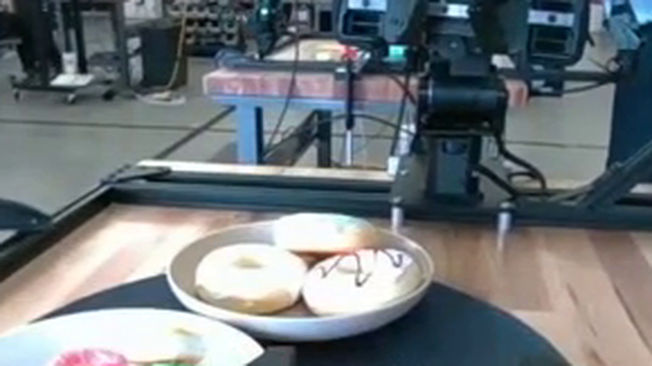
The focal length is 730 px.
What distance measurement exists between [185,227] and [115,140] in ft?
12.21

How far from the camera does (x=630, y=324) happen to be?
51.6 cm

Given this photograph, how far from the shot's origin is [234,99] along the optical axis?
180.5 cm

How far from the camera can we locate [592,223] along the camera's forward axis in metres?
0.72

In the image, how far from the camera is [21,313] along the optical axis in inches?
21.29

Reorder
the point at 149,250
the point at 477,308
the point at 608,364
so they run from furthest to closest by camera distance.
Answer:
the point at 149,250
the point at 477,308
the point at 608,364

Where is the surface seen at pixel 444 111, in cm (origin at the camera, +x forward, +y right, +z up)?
(71.0, 11.4, 6.8)

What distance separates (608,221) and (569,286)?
0.16 meters

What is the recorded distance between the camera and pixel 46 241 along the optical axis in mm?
675

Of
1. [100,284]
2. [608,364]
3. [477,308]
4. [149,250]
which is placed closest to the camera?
[608,364]

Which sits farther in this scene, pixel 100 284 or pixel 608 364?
pixel 100 284

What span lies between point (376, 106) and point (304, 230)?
1.09 m

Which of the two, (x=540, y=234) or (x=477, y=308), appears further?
(x=540, y=234)

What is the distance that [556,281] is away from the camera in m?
0.59

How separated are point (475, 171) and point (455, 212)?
1.85 inches

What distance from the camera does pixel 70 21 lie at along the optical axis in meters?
4.96

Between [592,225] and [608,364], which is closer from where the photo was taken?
[608,364]

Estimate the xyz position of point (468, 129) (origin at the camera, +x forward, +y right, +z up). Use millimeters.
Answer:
(723, 141, 52)

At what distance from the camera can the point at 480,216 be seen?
734 mm

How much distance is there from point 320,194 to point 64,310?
1.048ft

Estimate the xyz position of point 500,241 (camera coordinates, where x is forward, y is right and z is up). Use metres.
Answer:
(0.685, 0.166, -0.056)

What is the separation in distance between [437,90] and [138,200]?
1.127 ft

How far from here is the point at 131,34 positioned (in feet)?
16.28
